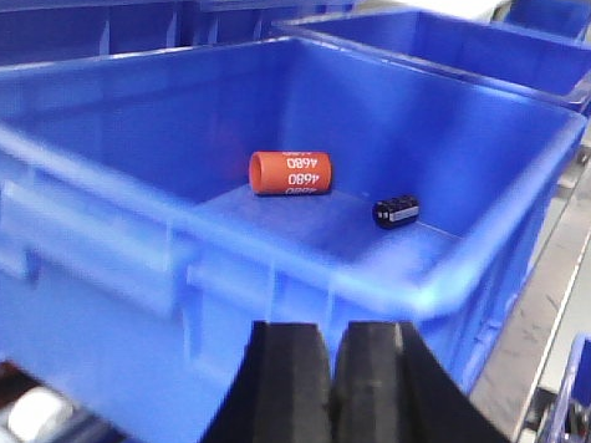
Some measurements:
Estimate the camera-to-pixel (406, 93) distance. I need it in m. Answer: 0.603 m
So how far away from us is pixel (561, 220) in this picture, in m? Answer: 0.689 m
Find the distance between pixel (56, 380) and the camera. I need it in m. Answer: 0.362 m
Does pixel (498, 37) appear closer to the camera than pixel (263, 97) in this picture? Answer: No
